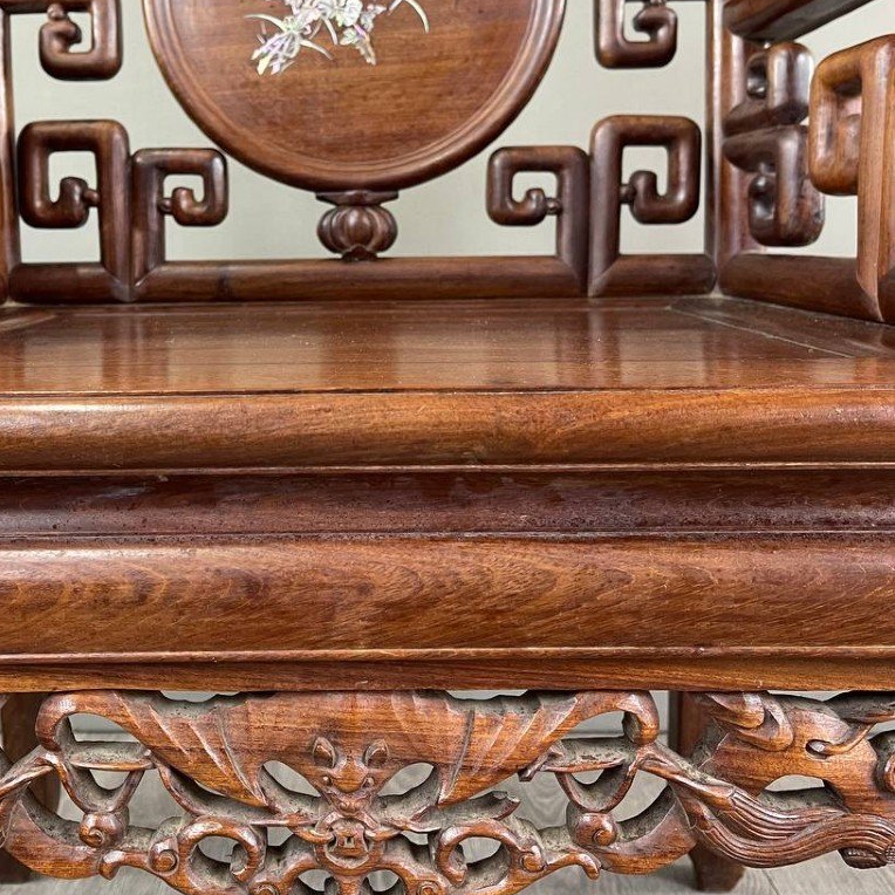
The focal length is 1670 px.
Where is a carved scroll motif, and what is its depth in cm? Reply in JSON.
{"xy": [110, 205], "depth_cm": 111.4}
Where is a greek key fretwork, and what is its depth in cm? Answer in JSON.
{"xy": [776, 148], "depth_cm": 103.5}
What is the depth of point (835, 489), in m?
0.778
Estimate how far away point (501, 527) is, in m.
0.780
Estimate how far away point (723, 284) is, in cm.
110.2
